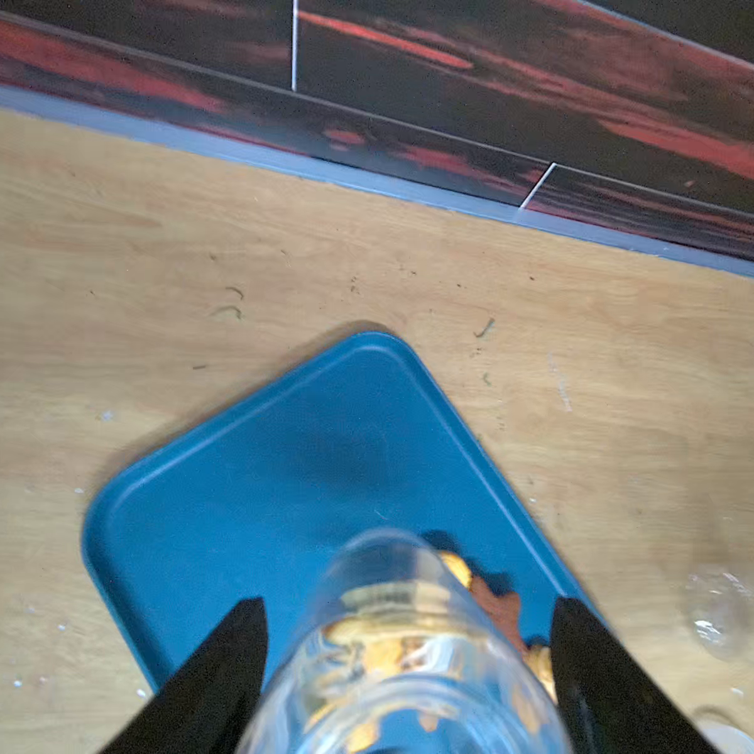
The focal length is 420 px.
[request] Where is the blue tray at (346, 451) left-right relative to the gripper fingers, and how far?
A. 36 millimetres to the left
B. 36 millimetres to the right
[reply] A
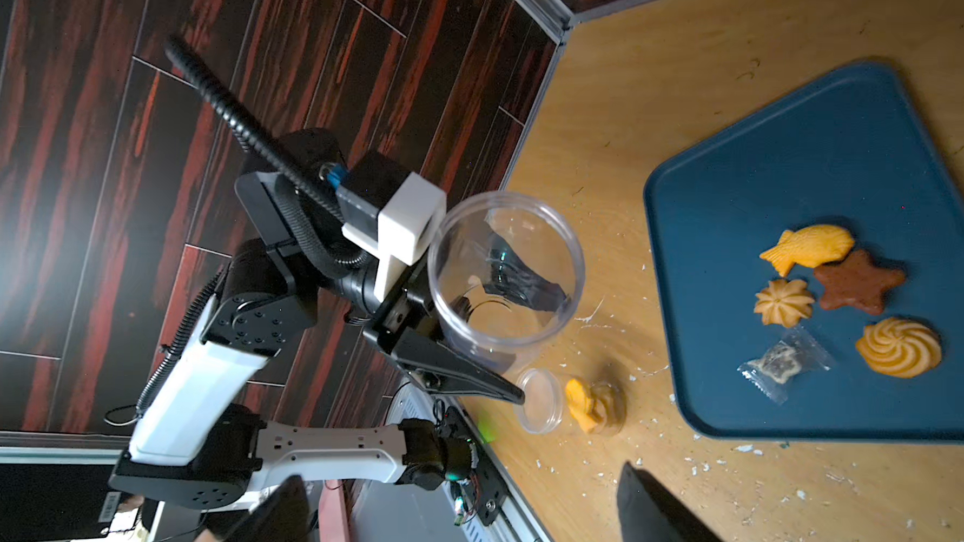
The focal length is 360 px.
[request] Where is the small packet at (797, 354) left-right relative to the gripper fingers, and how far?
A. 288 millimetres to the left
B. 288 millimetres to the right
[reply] B
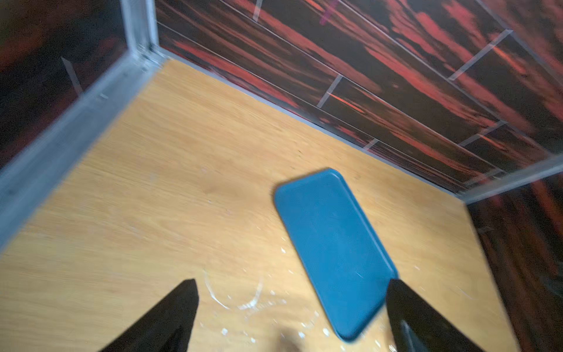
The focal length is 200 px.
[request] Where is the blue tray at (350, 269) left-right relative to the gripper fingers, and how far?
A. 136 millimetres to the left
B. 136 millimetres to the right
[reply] B
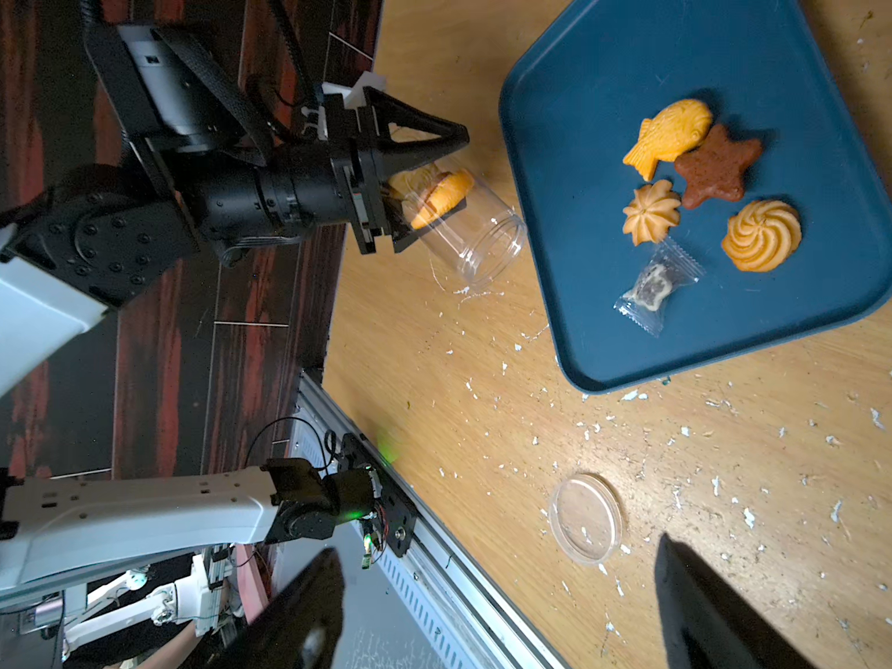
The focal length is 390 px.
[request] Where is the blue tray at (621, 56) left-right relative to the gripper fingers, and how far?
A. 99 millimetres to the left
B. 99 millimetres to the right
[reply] B
